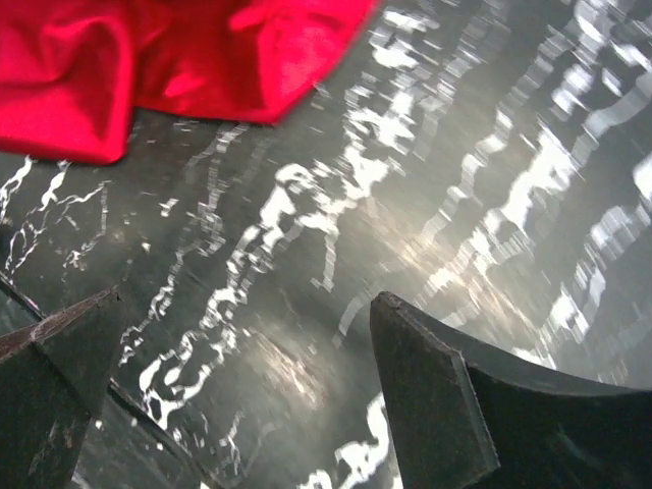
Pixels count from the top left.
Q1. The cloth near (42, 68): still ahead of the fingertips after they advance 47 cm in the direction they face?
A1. No.

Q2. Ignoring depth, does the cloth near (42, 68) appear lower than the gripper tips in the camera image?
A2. No.

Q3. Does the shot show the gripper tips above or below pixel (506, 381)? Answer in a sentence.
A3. The gripper tips appear above pixel (506, 381) in the shot.

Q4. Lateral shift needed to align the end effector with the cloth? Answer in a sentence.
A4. Taken left-right from the claw, the cloth is located 15.3 cm to the left.

